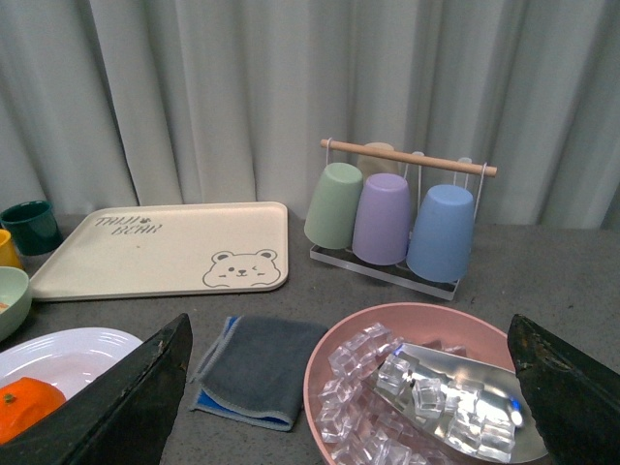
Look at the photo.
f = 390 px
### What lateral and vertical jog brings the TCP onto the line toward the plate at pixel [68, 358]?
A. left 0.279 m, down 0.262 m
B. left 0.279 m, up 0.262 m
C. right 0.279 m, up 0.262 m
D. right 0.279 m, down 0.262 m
A. left 0.279 m, down 0.262 m

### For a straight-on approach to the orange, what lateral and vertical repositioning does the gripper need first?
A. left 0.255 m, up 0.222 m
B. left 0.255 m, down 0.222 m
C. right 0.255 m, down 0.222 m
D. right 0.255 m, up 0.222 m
B. left 0.255 m, down 0.222 m

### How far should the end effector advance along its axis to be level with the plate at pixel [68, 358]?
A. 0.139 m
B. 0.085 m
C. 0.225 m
C. 0.225 m

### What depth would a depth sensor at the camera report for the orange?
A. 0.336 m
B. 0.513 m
A. 0.336 m

